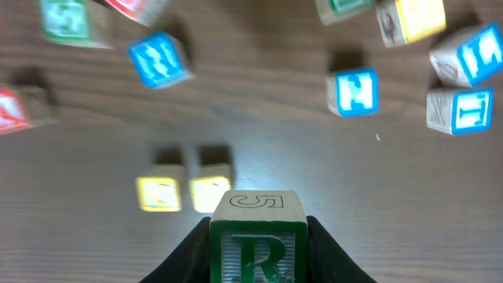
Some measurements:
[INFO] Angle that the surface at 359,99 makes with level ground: 0°
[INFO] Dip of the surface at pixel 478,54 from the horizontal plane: 0°
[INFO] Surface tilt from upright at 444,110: 1°
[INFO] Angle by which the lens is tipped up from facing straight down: 15°
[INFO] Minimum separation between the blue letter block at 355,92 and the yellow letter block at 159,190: 13 cm
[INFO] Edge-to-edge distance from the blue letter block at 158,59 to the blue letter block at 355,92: 11 cm
